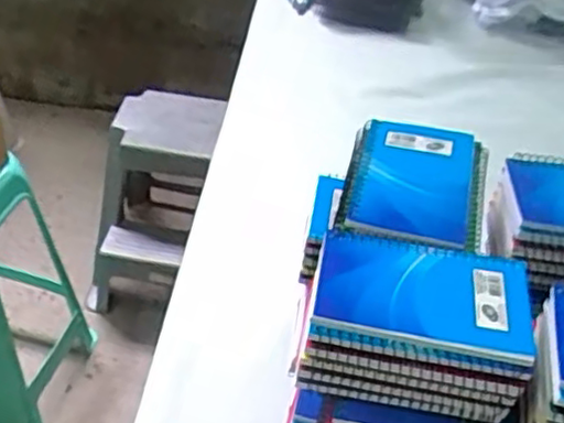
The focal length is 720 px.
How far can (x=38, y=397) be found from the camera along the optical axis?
5.154 feet

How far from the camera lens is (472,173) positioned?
0.537 meters

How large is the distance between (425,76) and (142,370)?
97.5 centimetres

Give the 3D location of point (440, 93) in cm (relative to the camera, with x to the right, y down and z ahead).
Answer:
(25.3, -18.8, 117.5)

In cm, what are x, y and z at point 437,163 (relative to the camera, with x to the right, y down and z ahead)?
(11.7, -3.5, 54.8)

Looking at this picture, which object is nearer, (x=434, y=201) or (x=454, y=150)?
(x=434, y=201)

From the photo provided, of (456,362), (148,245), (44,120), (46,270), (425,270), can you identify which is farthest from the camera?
(44,120)

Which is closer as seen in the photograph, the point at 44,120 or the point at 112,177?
the point at 112,177

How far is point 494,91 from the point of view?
1.202m

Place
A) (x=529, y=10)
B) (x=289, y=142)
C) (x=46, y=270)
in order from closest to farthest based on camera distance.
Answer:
(x=529, y=10) → (x=289, y=142) → (x=46, y=270)

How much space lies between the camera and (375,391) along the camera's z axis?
0.442 metres

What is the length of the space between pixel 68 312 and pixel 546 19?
1.227 m

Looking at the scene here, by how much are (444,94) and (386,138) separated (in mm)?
647

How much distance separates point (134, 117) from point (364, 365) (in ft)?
4.795

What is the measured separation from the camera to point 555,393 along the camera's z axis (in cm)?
39.8

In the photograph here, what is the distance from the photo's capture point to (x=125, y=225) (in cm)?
178.2

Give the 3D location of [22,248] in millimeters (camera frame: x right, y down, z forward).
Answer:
(-716, 102, 1956)

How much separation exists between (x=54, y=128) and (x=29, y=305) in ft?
2.336

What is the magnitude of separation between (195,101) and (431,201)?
135.5cm

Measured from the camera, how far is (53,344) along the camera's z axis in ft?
5.655

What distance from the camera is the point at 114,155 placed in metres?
1.787

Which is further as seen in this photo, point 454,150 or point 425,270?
point 454,150

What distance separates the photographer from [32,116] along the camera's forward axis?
7.677 ft
